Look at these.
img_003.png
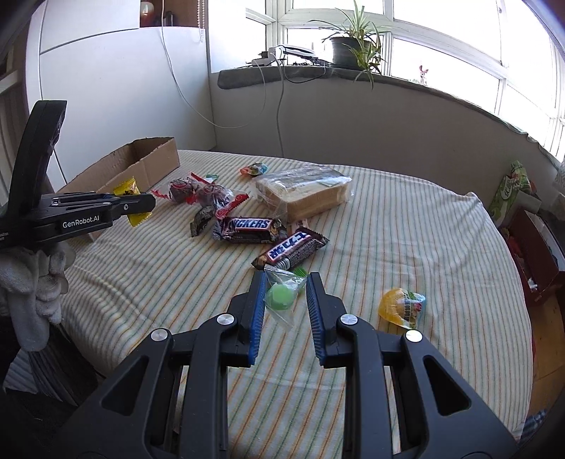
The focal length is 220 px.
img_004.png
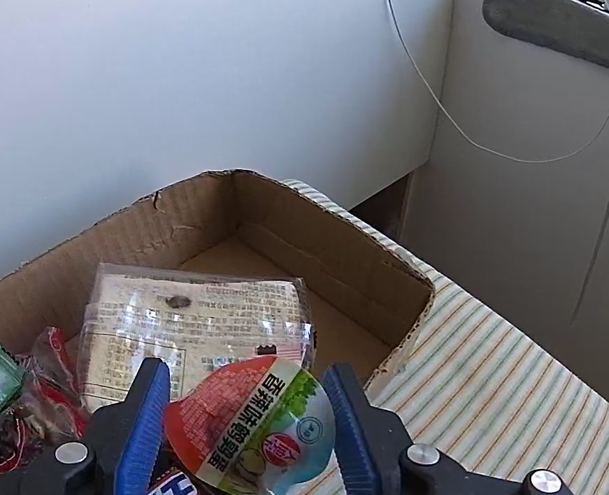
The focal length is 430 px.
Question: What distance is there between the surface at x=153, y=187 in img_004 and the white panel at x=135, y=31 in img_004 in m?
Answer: 0.128 m

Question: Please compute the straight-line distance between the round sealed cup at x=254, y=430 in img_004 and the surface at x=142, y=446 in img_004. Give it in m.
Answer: I get 0.031 m.

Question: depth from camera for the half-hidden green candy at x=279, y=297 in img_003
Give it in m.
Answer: Approximately 0.107 m.

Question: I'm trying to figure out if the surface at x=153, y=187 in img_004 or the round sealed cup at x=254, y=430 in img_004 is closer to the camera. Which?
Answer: Pretty sure it's the round sealed cup at x=254, y=430 in img_004.

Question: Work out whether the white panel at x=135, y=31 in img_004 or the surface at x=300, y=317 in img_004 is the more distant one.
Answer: The more distant is the white panel at x=135, y=31 in img_004.

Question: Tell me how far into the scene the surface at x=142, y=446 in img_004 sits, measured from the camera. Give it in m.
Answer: About 0.081 m from the camera.

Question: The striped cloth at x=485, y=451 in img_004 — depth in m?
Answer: Somewhere near 0.205 m.

